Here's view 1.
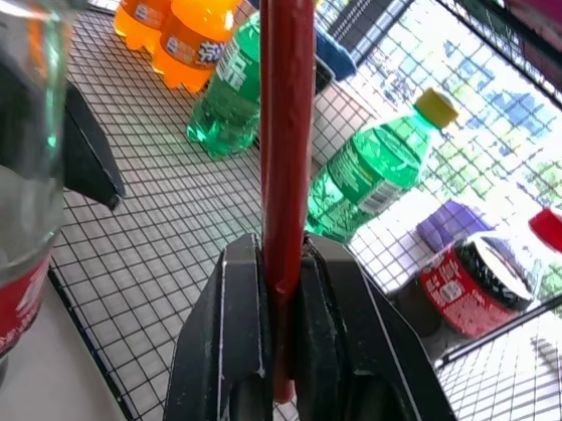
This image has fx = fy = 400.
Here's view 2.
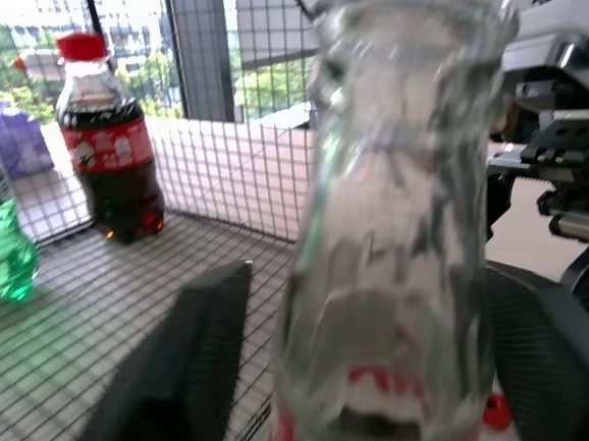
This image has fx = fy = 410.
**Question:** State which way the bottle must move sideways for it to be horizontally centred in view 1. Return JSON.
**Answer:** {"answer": "left"}

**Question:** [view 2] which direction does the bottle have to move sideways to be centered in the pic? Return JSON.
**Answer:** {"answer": "right"}

